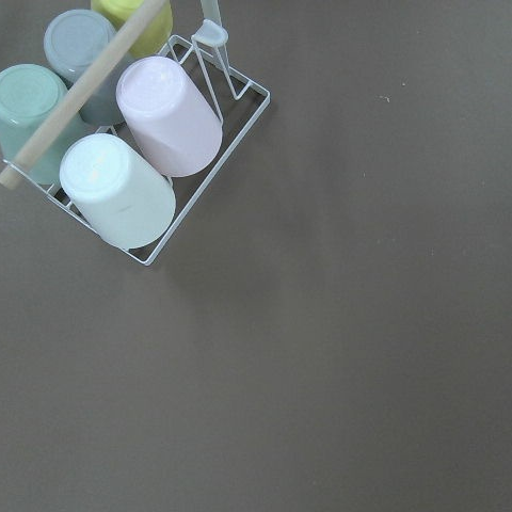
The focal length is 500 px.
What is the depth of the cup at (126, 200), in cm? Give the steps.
True size: about 10.0 cm
Edge pixels: (72, 146), (160, 234)
Size in the image = sqrt((160 - 72)^2 + (234 - 146)^2) = 124 px
Depth = focal length * true size / size in the image = 500 * 10.0 / 124 = 40.3 cm
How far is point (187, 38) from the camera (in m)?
0.56
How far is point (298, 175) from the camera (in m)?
0.52
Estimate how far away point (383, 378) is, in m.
0.48
